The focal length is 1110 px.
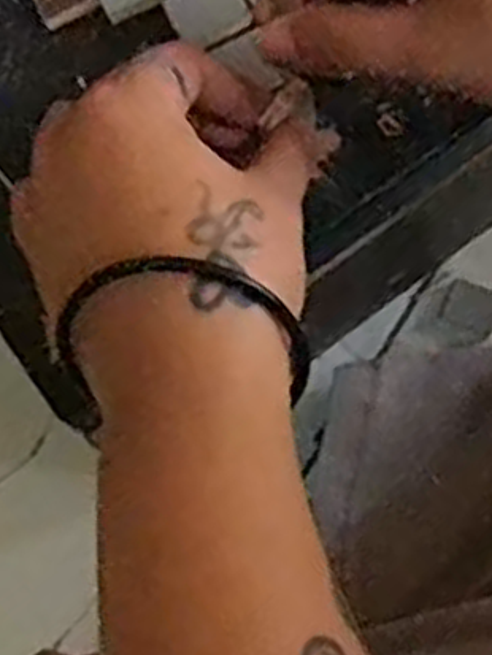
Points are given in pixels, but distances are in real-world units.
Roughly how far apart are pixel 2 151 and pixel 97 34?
0.050 metres

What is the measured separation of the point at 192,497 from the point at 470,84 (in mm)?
125

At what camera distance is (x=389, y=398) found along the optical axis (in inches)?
17.24

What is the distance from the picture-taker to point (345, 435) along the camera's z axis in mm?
426

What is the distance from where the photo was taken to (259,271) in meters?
0.269

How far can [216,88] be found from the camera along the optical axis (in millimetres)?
322

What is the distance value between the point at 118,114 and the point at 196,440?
8.6 centimetres

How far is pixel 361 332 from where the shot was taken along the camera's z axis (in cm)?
48.5

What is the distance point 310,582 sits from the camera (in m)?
0.249

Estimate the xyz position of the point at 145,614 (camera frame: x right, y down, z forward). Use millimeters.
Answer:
(-21, 62, 243)

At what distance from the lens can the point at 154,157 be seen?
274 millimetres

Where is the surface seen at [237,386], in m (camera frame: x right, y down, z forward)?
(-0.002, 0.014, 0.260)

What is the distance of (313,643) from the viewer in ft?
0.780

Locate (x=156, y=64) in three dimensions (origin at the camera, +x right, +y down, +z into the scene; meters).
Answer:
(-0.024, -0.070, 0.298)

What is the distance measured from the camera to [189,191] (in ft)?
0.891

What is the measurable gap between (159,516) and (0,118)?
17.7cm
